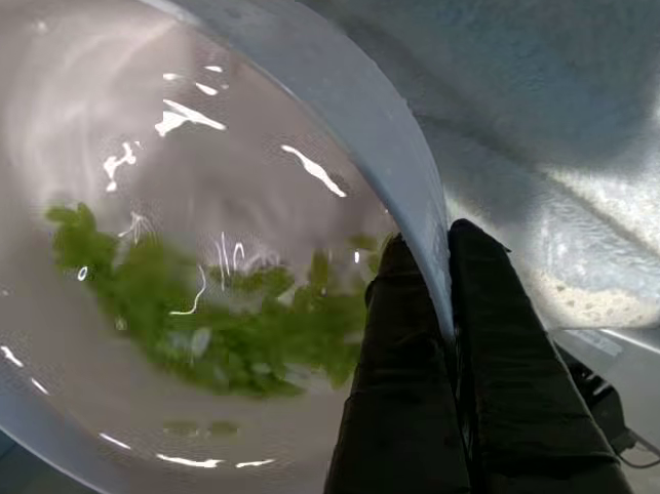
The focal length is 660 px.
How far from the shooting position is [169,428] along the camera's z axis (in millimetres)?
176

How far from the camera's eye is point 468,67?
0.211m

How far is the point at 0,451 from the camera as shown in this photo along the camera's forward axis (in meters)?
0.870

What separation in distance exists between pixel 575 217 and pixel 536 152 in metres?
0.026

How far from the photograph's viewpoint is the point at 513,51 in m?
0.205

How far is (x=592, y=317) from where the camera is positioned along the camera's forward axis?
0.807 ft

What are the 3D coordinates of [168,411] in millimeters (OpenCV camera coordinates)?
(-42, 44, 176)

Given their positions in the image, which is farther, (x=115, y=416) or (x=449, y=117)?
(x=449, y=117)

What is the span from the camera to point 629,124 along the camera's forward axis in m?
0.203

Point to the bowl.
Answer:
(44, 211)

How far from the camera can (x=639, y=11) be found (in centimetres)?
18.8

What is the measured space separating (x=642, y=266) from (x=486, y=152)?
2.67 inches

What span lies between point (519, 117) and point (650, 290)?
77mm

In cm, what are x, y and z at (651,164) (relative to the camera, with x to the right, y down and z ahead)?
(10.5, -2.7, 20.6)

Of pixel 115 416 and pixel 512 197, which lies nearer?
pixel 115 416

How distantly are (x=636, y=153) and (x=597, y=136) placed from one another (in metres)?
0.014

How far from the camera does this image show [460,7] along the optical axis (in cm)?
20.4
